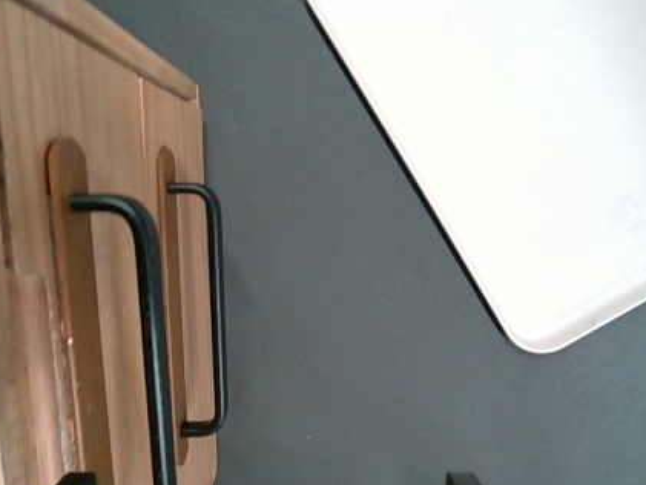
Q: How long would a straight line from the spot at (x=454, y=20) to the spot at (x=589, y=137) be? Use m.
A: My estimate is 0.144 meters.
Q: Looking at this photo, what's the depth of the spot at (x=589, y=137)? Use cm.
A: About 49.1 centimeters.
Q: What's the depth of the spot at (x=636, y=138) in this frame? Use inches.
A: Around 19.3 inches.
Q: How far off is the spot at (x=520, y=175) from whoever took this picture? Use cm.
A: 49.5 centimeters from the camera.
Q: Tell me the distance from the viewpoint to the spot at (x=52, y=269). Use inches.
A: 8.4 inches.
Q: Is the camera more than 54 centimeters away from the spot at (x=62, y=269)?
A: No
